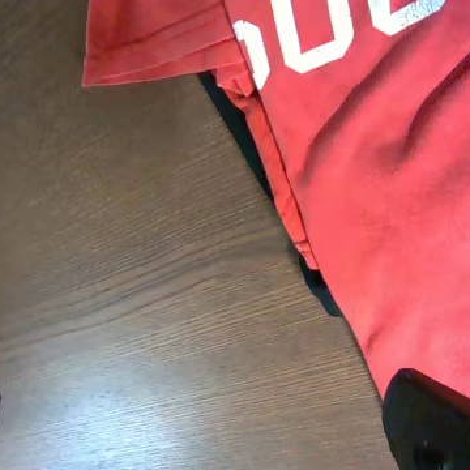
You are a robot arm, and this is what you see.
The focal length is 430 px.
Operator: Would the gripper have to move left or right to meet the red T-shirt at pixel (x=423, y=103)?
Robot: right
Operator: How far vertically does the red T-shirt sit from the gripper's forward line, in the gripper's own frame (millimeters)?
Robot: up 49
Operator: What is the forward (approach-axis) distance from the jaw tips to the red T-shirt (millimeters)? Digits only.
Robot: 101
